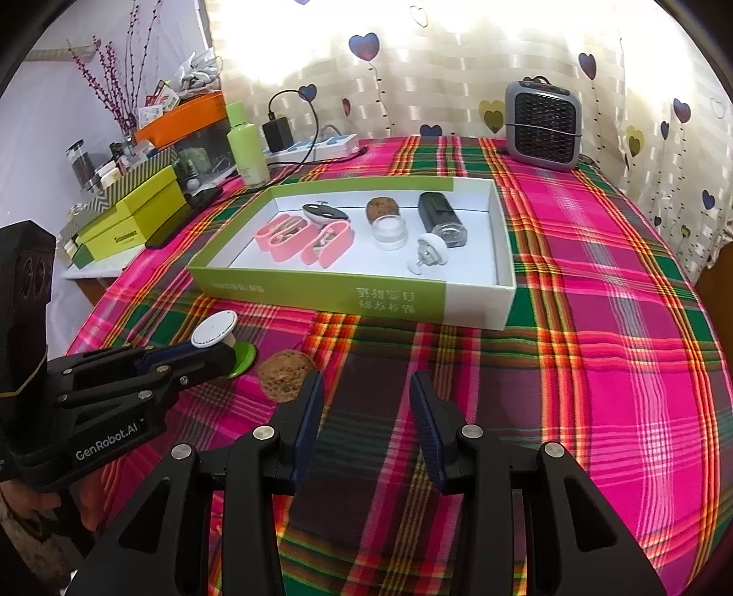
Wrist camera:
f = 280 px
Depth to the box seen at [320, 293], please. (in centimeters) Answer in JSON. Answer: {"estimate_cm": 17.3}
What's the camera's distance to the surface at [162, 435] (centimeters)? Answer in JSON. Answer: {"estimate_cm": 14.0}
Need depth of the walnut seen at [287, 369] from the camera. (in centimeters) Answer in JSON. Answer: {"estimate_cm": 14.0}
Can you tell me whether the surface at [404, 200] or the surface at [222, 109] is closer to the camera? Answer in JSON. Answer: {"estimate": "surface at [404, 200]"}
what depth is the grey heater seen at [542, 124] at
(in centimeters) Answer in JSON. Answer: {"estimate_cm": 26.9}
